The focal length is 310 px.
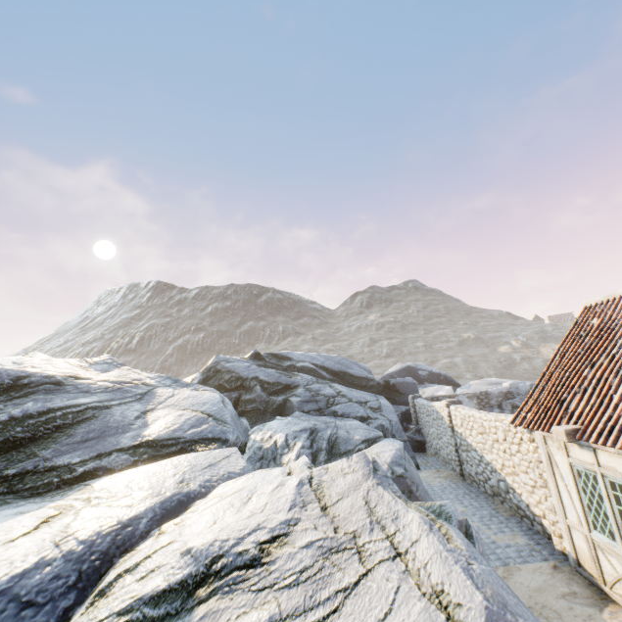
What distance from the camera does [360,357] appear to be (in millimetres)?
70300

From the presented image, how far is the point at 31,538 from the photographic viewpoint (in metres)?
4.32

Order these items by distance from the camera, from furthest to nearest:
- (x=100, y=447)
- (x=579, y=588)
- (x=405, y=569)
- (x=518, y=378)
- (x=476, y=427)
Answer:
(x=518, y=378)
(x=476, y=427)
(x=100, y=447)
(x=579, y=588)
(x=405, y=569)

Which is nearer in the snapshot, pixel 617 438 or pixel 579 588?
pixel 617 438

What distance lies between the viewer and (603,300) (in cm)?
857

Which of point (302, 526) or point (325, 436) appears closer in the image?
point (302, 526)

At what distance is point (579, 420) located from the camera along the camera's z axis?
21.6ft

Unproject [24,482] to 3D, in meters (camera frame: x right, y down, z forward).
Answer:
(-6.12, 3.69, 6.68)

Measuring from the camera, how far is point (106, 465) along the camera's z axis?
743cm

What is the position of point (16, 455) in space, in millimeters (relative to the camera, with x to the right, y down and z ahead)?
(-6944, 3446, 7364)

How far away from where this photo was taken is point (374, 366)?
62331mm

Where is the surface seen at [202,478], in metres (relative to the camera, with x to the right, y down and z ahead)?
(-2.13, 3.31, 6.14)

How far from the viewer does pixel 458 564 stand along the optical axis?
2654 millimetres

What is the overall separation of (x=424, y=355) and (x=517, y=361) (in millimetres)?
16604

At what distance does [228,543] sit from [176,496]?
2540mm

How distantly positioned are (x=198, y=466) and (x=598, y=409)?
27.3ft

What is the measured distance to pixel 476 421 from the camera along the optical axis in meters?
11.5

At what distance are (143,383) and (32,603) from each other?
9776mm

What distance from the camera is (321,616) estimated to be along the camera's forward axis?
2.59 meters

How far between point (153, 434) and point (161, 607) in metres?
6.52

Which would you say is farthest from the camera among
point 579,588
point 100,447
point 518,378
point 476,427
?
point 518,378

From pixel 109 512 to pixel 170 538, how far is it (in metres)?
1.77

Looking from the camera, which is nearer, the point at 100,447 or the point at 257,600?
the point at 257,600
